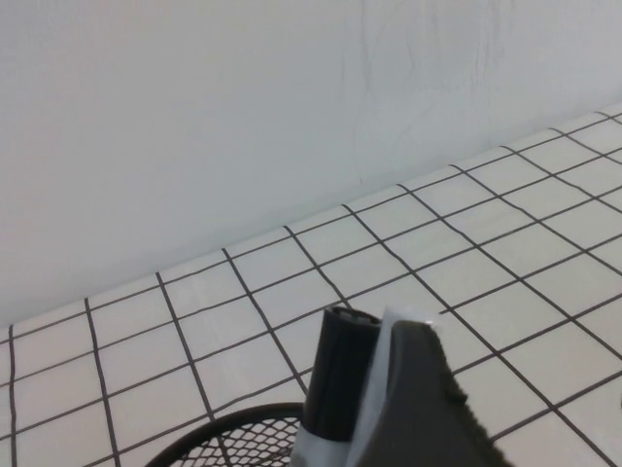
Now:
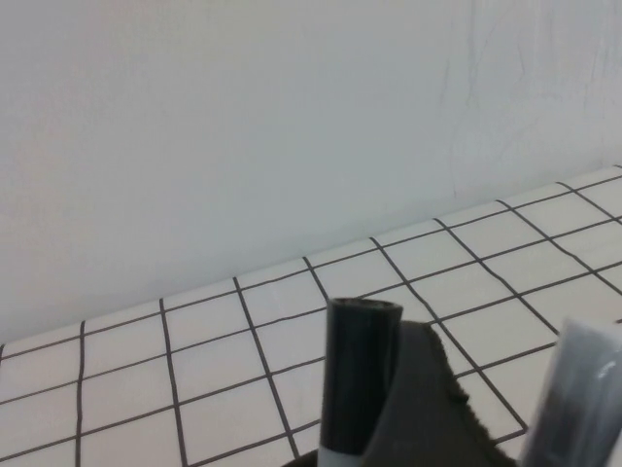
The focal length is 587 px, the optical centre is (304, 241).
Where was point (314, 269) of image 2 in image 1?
[232, 259]
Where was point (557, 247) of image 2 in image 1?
[447, 226]
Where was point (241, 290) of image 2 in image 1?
[164, 284]
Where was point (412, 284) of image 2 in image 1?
[322, 268]
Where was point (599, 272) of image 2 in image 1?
[482, 246]
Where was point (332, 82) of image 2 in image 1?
[235, 85]
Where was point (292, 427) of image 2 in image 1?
[213, 408]
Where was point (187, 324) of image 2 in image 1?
[112, 321]
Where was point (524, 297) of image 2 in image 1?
[418, 273]
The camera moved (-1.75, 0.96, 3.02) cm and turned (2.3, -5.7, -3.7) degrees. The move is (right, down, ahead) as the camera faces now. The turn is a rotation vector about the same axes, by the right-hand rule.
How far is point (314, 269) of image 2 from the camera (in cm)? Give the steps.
Same point in image 1: (232, 259)
Lens distortion: small
Without the rotation = (232, 259) rotated by (-2.3, 5.7, 3.7) degrees = (289, 280)
Disparity in x = 289 − 314 = -25 px
Pixels from centre = 289 − 304 = -15 px
Depth = (focal length × move right − pixels from centre × move ahead) ÷ disparity = (587 × (-1.75) − (-15) × 3.02) ÷ (-25) = (-1027.25 − (-45.3)) ÷ (-25) = -981.95 ÷ (-25) = 39.3 cm
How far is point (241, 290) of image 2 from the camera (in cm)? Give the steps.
Same point in image 1: (164, 284)
Lens distortion: small
Without the rotation = (164, 284) rotated by (-2.3, 5.7, 3.7) degrees = (221, 300)
Disparity in x = 221 − 241 = -20 px
Pixels from centre = 221 − 304 = -83 px
Depth = (focal length × move right − pixels from centre × move ahead) ÷ disparity = (587 × (-1.75) − (-83) × 3.02) ÷ (-20) = (-1027.25 − (-250.66)) ÷ (-20) = -776.59 ÷ (-20) = 38.8 cm
